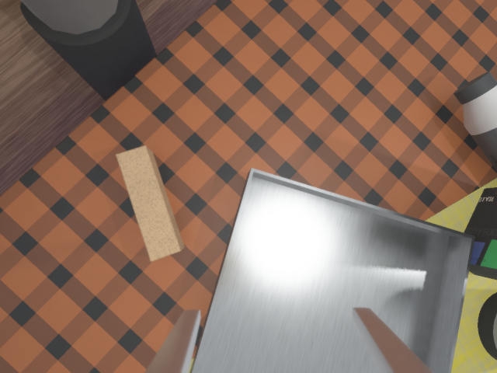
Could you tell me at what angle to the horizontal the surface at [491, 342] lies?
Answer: Roughly 89°.
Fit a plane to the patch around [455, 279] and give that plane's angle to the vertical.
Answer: Roughly 0°.
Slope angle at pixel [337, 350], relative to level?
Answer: Roughly 0°.
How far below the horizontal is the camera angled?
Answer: Roughly 82°.
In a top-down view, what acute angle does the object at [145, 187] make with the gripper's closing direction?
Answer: Roughly 71°.
